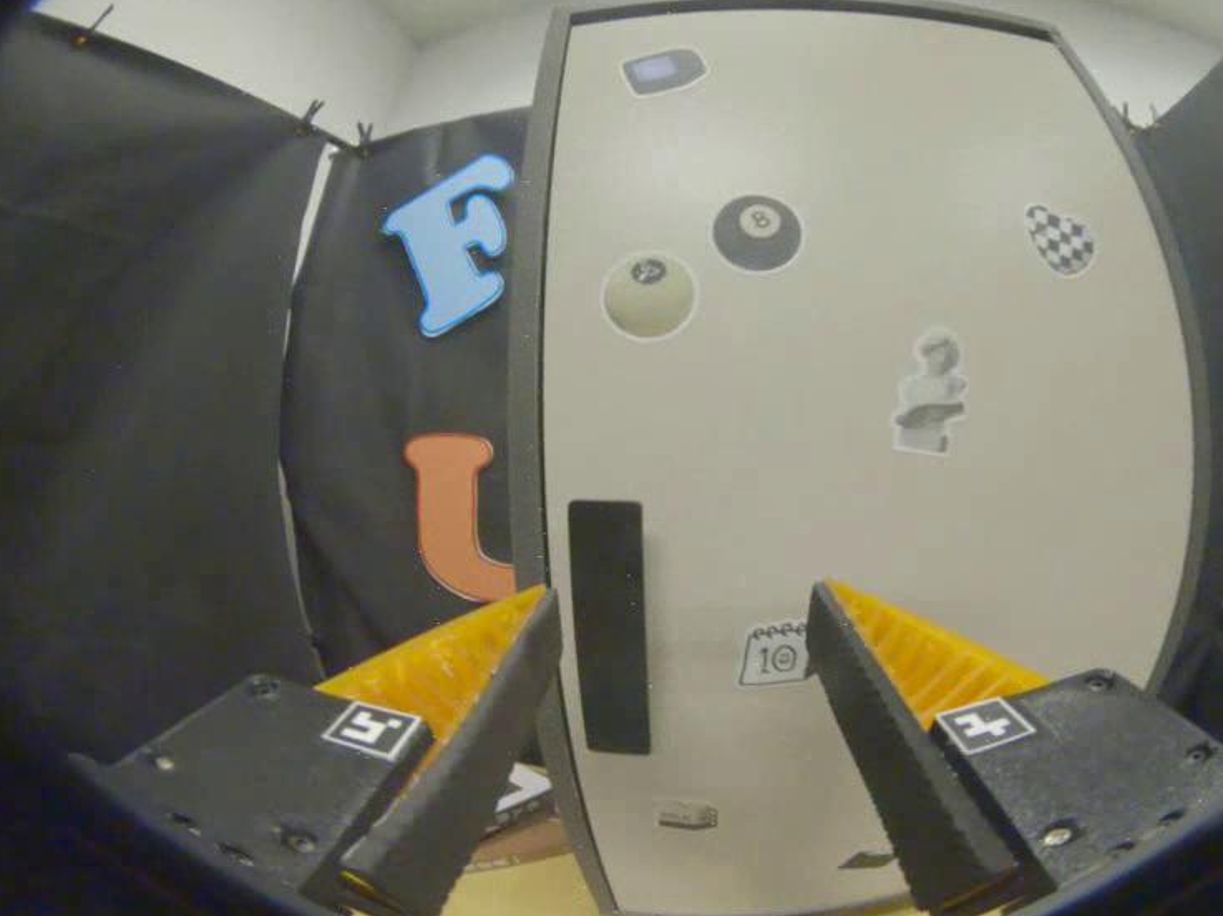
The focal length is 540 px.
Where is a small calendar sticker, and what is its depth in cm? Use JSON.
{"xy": [772, 651], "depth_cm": 21.4}
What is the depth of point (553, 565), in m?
0.23
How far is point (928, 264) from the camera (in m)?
0.23
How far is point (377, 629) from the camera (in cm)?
77.0
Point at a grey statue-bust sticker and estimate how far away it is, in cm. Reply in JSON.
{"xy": [931, 392], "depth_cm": 22.1}
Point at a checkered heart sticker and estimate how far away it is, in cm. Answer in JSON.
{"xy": [1059, 241], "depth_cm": 21.8}
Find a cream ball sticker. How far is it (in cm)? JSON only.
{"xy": [649, 294], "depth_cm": 24.3}
